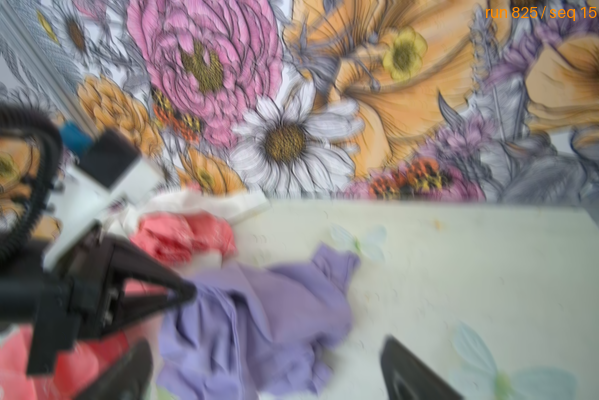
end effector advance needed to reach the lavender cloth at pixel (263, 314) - 11.4 centimeters
